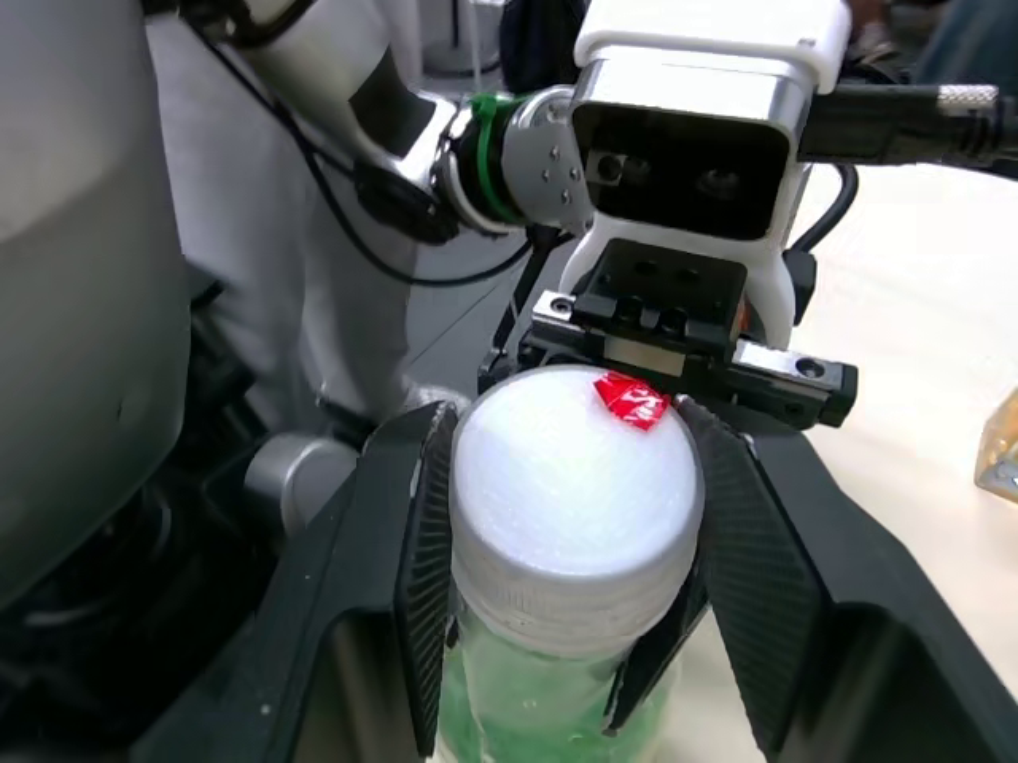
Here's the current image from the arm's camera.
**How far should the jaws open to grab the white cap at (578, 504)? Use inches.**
1.4 in.

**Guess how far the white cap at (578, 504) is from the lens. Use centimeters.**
8.8 cm.

